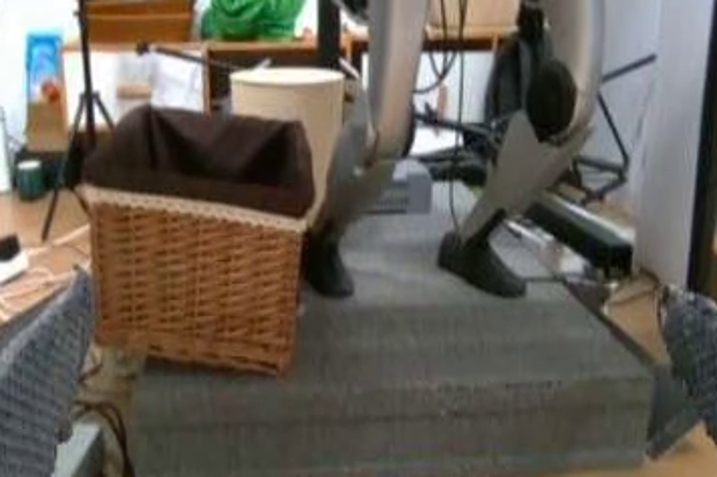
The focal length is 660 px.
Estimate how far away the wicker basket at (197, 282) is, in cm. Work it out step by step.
Real size ≈ 28.8 cm
Edge pixels: (93, 269), (297, 295)
Size in pixels = √((297 − 93)² + (295 − 269)²) = 206 px
Depth = focal length × real size ÷ size in pixels = 660 × 28.8 ÷ 206 = 92.3 cm
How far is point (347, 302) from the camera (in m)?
1.160
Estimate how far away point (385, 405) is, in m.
0.926
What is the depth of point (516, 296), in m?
1.175
